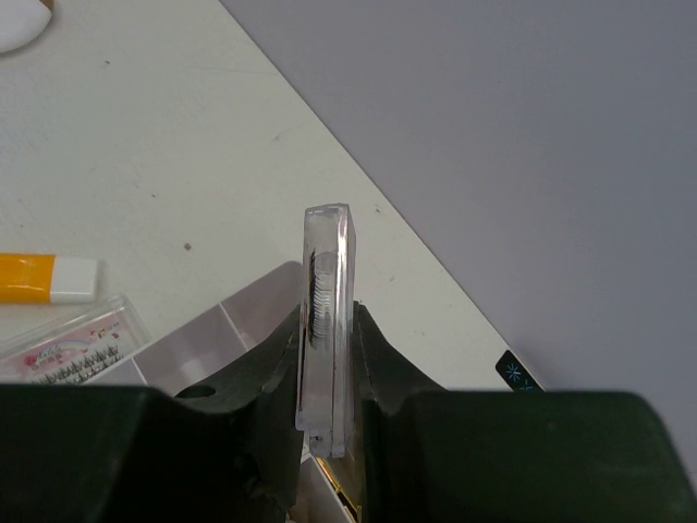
> Please tell me the depth of the held palette at pixel (327, 316) as seen from the camera. Roughly is fine.
12 cm
> What's the camera depth reading for the spot at pixel (17, 178)? Roughly is fine.
33 cm
> Given 21 cm, is the spot at pixel (339, 353) nearer the camera than that?
yes
> Is distance camera to the spot at pixel (314, 302) smaller than 20 cm?
yes
> How far back from the lens is the spot at pixel (419, 118)? Roughly is fine.
41 cm
> How far from the camera would you say the spot at pixel (457, 107) is? Roughly is fine.
37 cm
